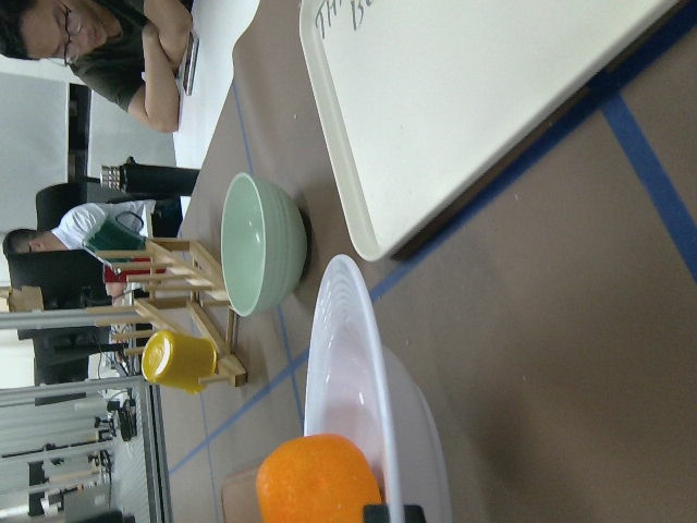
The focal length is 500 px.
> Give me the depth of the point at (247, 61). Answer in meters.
0.622 m.
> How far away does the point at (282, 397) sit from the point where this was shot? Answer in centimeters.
The point at (282, 397) sits about 54.8 cm away.
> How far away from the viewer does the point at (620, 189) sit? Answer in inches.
That's 8.5 in.
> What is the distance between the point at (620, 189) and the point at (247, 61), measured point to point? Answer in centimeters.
About 51.9 cm apart.
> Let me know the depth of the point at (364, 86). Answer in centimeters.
The point at (364, 86) sits about 38.6 cm away.
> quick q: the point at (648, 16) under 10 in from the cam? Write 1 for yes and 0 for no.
1
